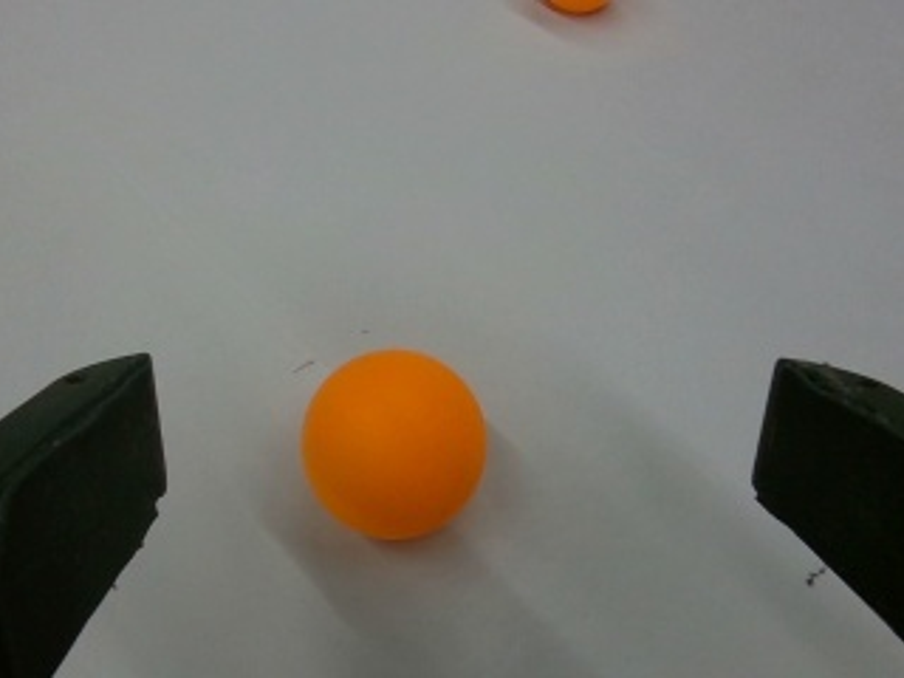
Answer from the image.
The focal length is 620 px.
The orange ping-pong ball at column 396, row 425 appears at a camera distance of 4.6 inches.
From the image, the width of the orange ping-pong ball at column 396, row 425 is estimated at 1.4 inches.
